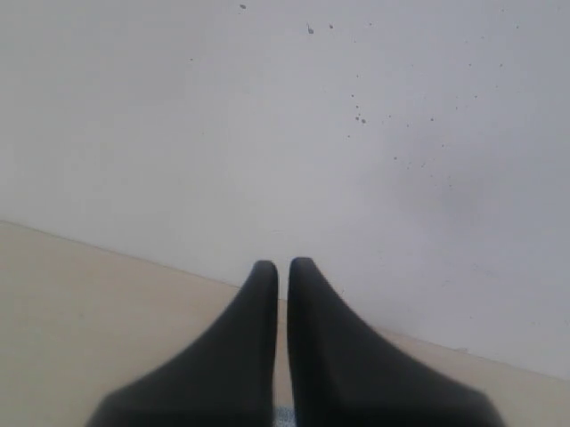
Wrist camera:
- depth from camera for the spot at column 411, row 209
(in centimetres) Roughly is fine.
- Looking through the camera, the spot at column 411, row 209 is about 66 cm away.
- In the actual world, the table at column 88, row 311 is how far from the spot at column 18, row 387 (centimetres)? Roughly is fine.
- Measured point to point, the table at column 88, row 311 and the spot at column 18, row 387 are 14 cm apart.
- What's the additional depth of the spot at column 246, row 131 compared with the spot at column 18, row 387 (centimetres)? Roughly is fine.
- The additional distance from the camera to the spot at column 246, row 131, beyond the spot at column 18, row 387, is 19 cm.
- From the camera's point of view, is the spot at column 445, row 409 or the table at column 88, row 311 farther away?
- Of the pair the table at column 88, row 311 and the spot at column 445, row 409, the one farther out is the table at column 88, row 311.
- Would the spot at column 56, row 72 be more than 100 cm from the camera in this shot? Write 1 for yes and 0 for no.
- 0
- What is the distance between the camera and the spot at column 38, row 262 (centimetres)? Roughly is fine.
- The spot at column 38, row 262 is at a depth of 64 cm.
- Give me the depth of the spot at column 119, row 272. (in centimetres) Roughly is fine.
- The range from the camera to the spot at column 119, row 272 is 67 cm.
